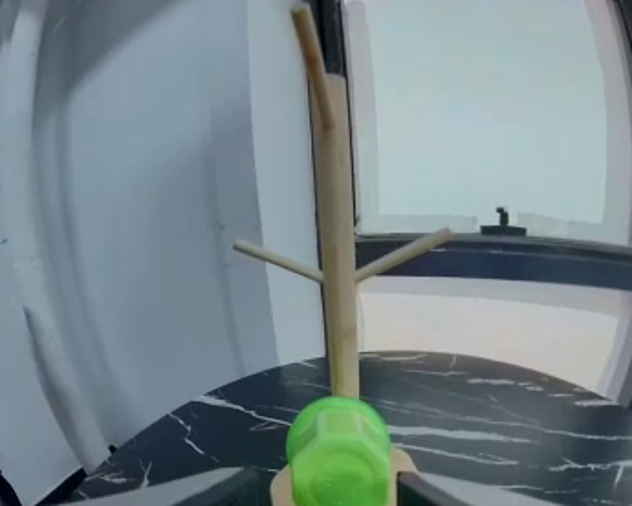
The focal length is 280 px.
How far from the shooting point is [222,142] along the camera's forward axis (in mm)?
501

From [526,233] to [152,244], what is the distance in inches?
36.48

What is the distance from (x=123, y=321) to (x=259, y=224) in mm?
588

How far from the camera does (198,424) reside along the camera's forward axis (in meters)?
0.342

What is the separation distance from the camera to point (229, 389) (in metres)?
0.443

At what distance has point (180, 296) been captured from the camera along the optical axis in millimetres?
605

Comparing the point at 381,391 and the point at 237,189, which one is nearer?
the point at 381,391

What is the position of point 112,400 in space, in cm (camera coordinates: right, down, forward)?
(-85.7, 55.1, 87.9)

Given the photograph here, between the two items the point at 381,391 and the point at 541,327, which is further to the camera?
the point at 541,327

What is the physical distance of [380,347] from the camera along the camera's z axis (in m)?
0.804

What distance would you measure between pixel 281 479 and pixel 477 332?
68.3 centimetres

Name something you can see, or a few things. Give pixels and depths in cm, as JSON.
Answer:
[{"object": "green cup", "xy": [339, 461], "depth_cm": 8.2}, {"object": "mug tree", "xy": [328, 195], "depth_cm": 16.9}]

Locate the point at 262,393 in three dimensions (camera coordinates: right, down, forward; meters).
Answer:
(-0.094, 0.234, 0.421)

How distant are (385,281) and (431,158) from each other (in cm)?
35.9

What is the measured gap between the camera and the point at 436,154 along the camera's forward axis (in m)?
0.713

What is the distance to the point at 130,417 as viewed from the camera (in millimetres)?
843

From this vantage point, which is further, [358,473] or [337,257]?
[337,257]

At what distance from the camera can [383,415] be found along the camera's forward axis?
33.0 cm
